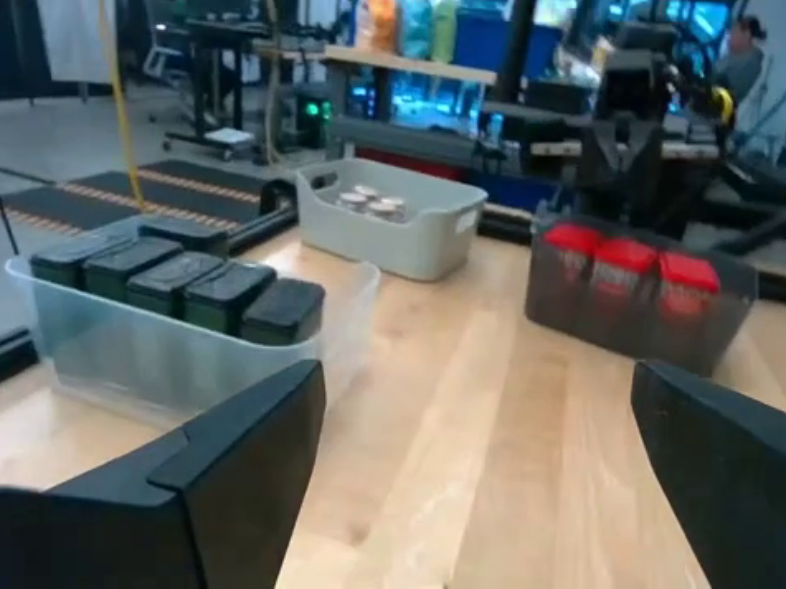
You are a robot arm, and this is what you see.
1. Hey, how wide's the dark bin seen at (x=639, y=287)?
I'd put it at 18.3 centimeters.
2. how far apart the white bin seen at (x=390, y=212) and the dark bin seen at (x=639, y=287)
Just about 26.5 centimeters.
3. From the camera, how far is the dark bin seen at (x=639, y=287)?
Looks like 46.1 centimeters.
